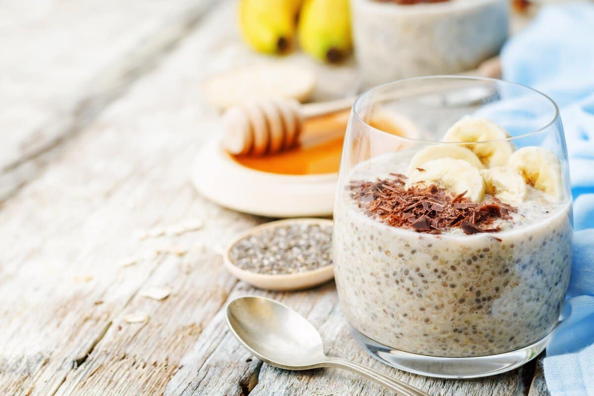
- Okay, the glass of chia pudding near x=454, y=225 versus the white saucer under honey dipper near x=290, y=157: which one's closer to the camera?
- The glass of chia pudding
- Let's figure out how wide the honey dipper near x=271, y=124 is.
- 3 cm
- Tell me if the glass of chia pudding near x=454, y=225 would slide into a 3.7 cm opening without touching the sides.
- No
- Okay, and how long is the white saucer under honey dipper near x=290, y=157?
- 11 cm
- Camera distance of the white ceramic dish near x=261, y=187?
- 46 cm
